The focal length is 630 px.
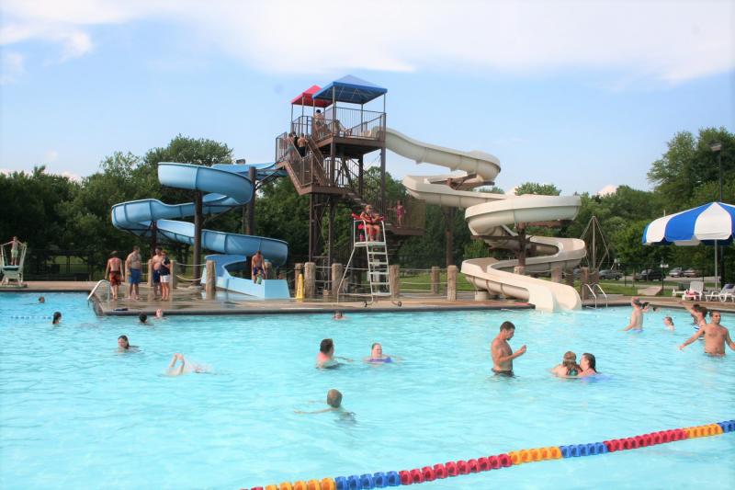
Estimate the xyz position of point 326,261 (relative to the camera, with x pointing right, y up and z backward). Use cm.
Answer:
(-165, -67, -2544)

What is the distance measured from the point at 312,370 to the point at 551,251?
59.9 feet

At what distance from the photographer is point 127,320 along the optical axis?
14.6 metres

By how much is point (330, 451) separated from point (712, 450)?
12.7ft

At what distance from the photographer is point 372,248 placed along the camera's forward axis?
21969 millimetres

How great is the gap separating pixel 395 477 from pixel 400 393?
3766 mm

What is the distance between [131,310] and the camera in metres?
15.1

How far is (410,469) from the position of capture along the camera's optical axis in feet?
19.6

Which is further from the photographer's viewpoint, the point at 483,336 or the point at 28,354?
the point at 483,336

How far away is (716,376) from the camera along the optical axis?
10.2m

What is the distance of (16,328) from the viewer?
46.2 feet

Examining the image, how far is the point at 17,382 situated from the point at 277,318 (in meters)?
7.33

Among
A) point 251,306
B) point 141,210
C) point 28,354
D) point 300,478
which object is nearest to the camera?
point 300,478

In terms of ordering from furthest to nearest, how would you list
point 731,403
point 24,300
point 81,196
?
point 81,196, point 24,300, point 731,403

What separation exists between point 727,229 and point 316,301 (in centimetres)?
1272

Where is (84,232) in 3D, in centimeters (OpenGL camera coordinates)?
(-1600, 73, -3569)

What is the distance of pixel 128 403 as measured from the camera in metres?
8.09

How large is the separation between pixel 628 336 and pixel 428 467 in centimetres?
1078

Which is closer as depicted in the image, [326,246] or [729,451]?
[729,451]

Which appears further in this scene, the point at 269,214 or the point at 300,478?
the point at 269,214

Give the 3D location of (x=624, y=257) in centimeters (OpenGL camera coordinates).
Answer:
(1781, -89, -4372)

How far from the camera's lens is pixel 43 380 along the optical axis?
9281 millimetres

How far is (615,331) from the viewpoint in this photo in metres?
15.4
